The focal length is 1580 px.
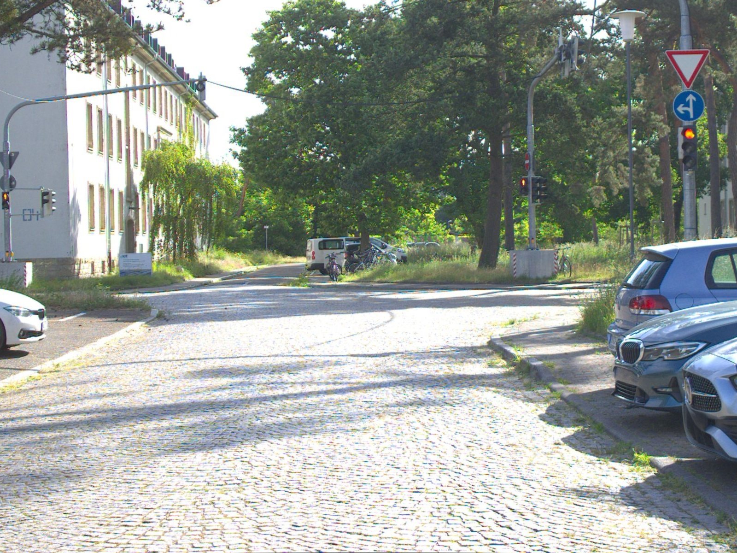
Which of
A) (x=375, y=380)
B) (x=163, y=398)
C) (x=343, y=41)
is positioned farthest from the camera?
(x=343, y=41)

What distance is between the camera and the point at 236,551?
25.4 feet

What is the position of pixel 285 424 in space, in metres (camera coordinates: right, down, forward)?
(-0.68, 1.22, 13.04)

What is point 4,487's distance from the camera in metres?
10.0

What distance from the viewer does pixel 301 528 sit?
831cm

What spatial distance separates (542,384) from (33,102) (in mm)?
48815

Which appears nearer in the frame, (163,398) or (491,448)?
(491,448)

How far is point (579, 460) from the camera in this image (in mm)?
11255

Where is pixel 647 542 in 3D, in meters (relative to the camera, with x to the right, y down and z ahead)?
(1.45, 1.37, 8.19)

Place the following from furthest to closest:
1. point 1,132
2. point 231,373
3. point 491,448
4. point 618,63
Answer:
point 1,132 > point 618,63 > point 231,373 > point 491,448

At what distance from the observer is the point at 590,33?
52.0 m

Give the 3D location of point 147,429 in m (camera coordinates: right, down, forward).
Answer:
(-1.79, 1.22, 12.73)

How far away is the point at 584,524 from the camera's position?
857 cm

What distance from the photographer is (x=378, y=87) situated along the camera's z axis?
6893 cm

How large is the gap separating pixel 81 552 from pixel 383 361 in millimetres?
12456

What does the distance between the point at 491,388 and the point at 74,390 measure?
447cm

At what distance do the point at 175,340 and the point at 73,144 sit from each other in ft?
127

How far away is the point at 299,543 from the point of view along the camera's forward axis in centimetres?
796

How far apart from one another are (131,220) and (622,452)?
213 feet

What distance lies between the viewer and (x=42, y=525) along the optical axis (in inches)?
333

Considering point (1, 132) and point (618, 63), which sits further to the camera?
point (1, 132)

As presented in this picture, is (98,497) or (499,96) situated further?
(499,96)

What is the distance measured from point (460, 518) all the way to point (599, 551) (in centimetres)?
111
